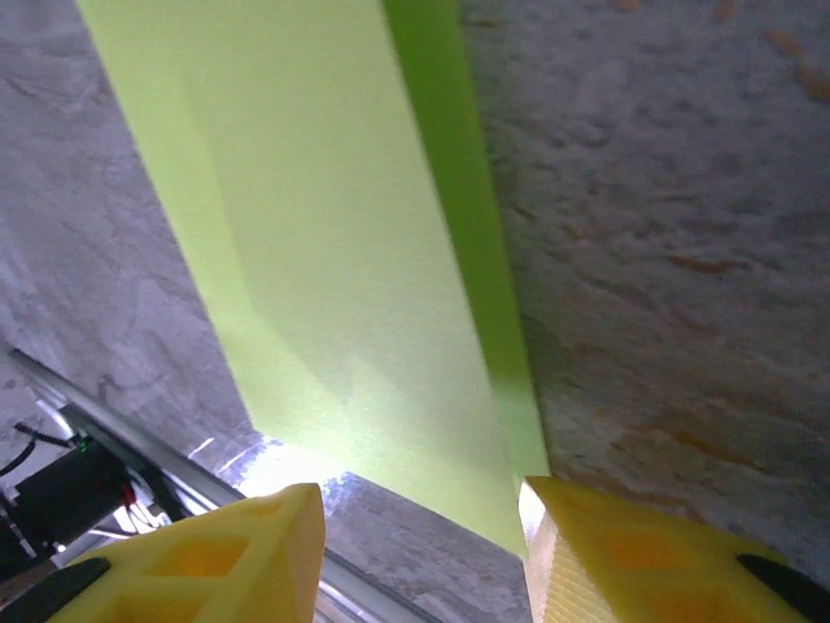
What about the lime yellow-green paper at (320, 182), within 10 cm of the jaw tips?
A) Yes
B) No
A)
